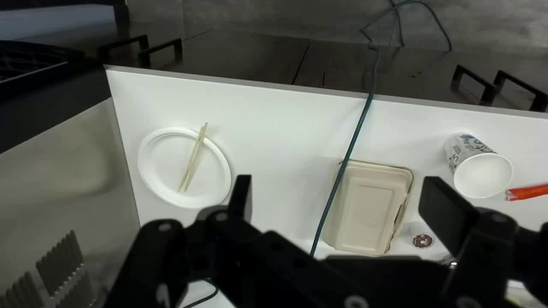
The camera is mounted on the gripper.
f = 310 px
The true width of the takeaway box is 146 mm.
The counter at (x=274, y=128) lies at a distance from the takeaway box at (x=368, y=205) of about 245 mm.
